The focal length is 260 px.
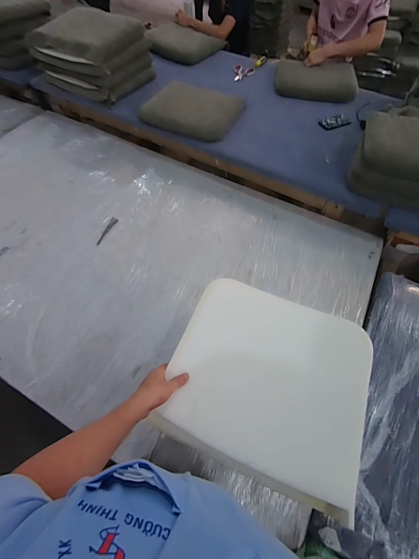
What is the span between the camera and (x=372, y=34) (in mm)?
1482

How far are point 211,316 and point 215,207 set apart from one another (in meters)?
0.693

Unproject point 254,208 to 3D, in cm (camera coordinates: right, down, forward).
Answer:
(20.9, -32.6, 121.0)

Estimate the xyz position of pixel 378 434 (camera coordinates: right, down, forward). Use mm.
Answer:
(481, 441, 750)

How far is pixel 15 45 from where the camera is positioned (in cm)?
153.5

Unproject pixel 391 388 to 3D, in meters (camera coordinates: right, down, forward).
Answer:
(0.563, 0.339, 0.816)

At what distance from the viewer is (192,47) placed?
1.605m

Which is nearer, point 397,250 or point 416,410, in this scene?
point 416,410

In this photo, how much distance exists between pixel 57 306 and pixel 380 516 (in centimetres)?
113.1

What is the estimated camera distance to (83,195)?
1263 millimetres

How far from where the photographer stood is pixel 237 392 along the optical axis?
2.094ft

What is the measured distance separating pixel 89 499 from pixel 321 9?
2.452 m

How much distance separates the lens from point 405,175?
0.942 m

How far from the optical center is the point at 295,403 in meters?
0.607

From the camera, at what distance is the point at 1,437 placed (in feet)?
4.044

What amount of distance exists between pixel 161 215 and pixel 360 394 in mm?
1000

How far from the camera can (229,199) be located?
48.97 inches

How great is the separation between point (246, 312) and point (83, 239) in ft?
2.583

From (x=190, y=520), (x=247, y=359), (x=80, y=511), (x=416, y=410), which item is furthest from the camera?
(x=416, y=410)

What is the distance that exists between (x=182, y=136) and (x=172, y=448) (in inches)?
53.20

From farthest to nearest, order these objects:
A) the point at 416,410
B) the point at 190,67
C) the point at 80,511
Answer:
the point at 190,67
the point at 416,410
the point at 80,511

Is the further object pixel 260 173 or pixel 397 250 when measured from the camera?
pixel 260 173

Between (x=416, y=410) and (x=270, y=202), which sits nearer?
(x=416, y=410)
